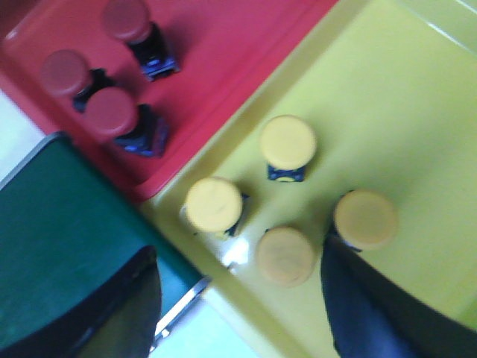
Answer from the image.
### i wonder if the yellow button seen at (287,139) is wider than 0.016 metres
yep

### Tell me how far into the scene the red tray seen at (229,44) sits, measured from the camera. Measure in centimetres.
34.6 centimetres

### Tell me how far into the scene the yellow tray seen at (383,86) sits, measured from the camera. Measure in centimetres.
32.2 centimetres

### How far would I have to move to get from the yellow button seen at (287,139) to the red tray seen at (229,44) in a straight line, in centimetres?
14.5 centimetres

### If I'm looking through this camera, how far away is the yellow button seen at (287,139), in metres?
0.247 metres

